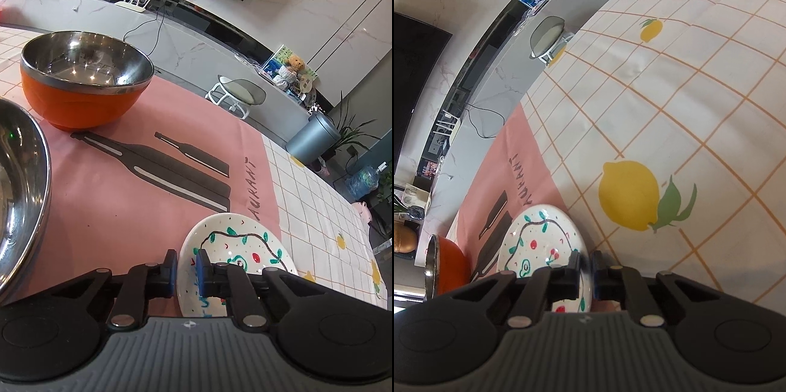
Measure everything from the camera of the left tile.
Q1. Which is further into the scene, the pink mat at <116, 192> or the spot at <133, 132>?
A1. spot at <133, 132>

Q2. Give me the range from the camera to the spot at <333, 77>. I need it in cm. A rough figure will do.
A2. 145

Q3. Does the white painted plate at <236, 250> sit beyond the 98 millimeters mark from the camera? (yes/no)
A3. yes

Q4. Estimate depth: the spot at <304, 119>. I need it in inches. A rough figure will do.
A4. 61

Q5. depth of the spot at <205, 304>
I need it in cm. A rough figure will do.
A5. 15

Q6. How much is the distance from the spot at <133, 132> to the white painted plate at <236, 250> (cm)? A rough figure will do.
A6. 17

